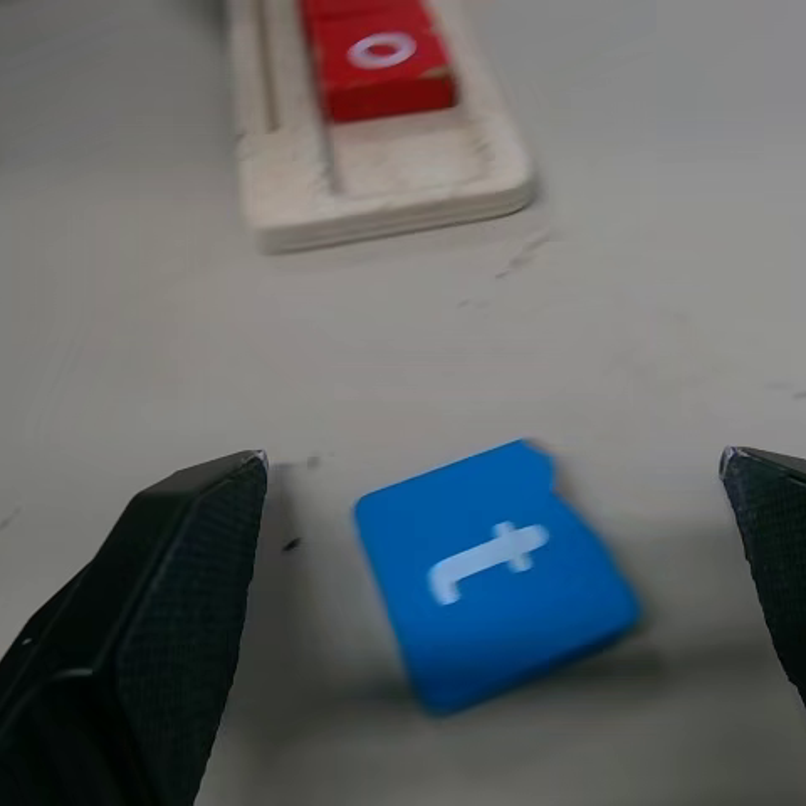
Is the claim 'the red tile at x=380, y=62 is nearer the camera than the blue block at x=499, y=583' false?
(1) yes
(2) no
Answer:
1
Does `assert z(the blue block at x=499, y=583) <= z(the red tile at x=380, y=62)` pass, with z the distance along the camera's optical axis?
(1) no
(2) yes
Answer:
2
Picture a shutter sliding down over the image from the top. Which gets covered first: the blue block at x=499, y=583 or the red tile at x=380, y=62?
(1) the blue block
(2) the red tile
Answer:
2
